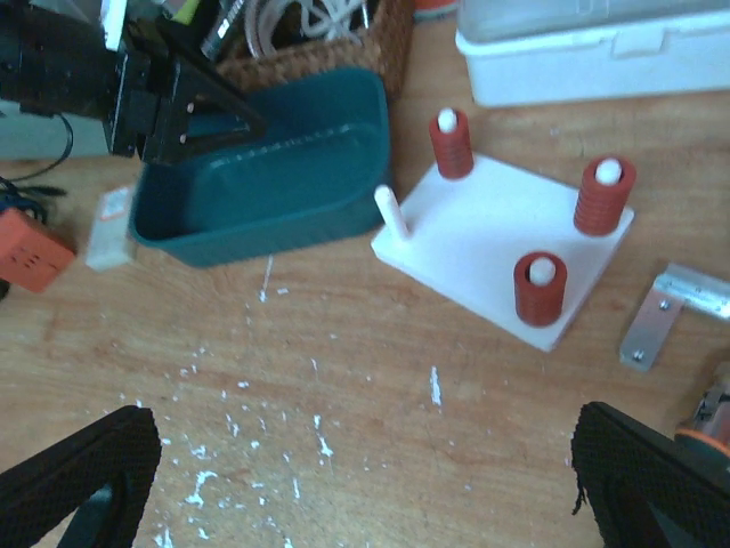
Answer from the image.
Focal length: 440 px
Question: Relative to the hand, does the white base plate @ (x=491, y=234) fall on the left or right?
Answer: Right.

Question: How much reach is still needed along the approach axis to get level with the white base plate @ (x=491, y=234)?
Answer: 24.8 cm.

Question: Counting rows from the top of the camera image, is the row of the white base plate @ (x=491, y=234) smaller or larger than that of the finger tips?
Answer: Smaller.

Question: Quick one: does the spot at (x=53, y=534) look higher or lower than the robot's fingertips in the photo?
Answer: Lower.

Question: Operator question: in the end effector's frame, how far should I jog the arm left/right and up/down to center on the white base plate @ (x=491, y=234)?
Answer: Right: 9.4 cm / down: 5.5 cm.

